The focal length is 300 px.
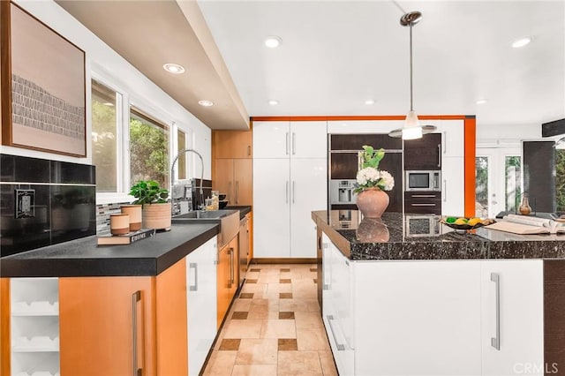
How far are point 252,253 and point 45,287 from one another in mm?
3629

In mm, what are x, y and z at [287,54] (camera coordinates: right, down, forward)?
(42, -1163, 2566)

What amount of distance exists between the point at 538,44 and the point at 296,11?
2.13 metres

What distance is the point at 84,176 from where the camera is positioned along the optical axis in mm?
1643

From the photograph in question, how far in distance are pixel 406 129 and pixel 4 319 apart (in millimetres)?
2697

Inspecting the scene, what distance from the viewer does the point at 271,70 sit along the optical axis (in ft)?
9.62

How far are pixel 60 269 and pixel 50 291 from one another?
0.64 ft

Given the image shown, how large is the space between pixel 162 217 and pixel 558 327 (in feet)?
6.73

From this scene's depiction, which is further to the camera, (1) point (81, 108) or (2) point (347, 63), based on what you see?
(2) point (347, 63)

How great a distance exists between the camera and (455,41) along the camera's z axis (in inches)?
92.9

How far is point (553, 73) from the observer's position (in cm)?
314

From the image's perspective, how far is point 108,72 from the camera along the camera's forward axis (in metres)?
1.93

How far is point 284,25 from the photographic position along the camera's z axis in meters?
2.10

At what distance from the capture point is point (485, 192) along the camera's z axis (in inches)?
228

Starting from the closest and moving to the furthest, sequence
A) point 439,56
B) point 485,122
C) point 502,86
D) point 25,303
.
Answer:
point 25,303, point 439,56, point 502,86, point 485,122

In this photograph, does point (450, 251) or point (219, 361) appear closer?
point (450, 251)

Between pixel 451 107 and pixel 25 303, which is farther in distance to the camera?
pixel 451 107

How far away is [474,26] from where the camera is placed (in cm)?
215

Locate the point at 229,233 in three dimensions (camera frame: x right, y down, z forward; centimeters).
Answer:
(-46, 39, 253)

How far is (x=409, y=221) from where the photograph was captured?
2.06 metres

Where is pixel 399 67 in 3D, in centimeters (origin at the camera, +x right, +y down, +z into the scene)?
(114, -118, 288)

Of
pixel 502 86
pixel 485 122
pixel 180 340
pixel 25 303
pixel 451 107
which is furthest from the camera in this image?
pixel 485 122

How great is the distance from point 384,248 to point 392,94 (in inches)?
119
